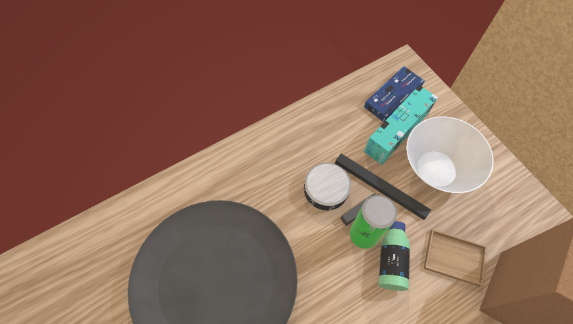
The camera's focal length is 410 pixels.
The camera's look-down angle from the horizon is 64°.
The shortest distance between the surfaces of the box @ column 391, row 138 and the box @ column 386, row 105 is 0.6 cm.
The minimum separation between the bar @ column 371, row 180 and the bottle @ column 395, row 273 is 4.0 cm.
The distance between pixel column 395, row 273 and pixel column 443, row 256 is 11.6 cm.
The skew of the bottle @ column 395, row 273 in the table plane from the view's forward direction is 9°.
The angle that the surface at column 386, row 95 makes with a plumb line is 90°.
